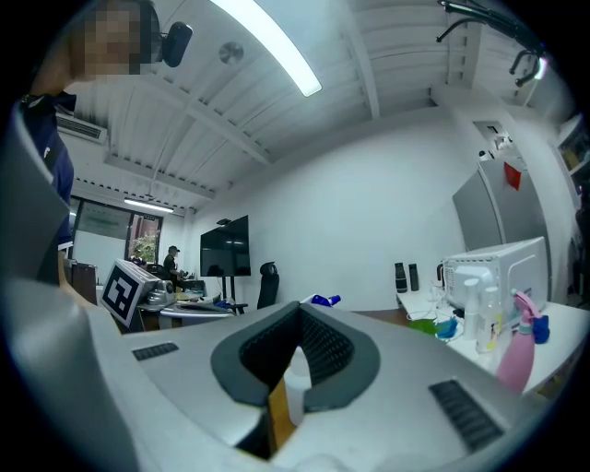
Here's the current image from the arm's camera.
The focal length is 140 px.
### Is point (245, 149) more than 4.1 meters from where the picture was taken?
No.

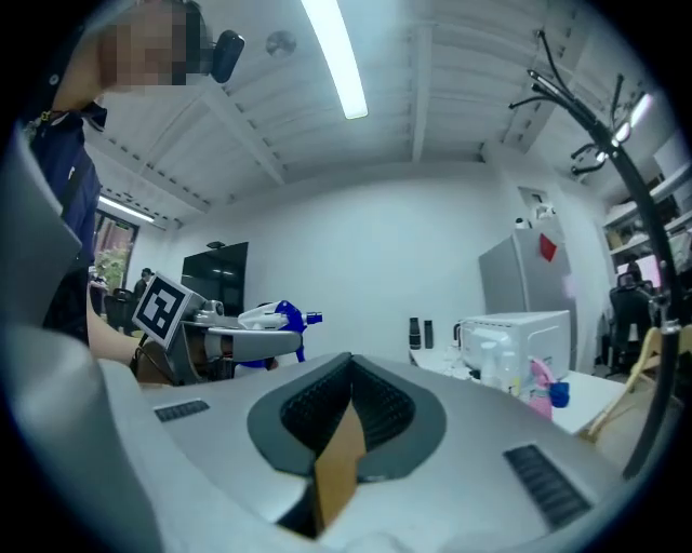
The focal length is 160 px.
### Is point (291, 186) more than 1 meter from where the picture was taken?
Yes.

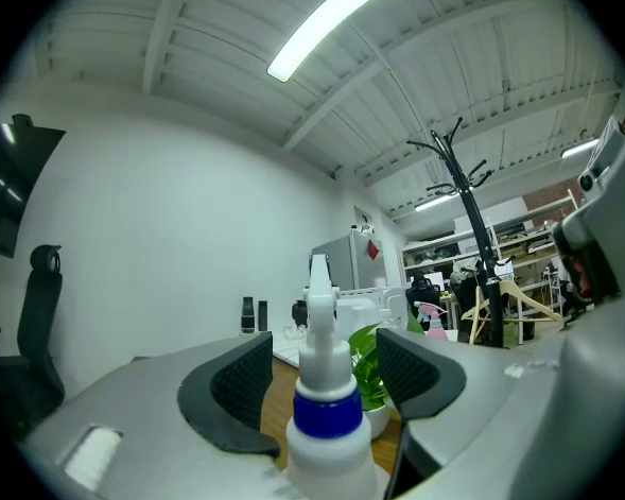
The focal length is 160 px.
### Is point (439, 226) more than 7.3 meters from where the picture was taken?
No.

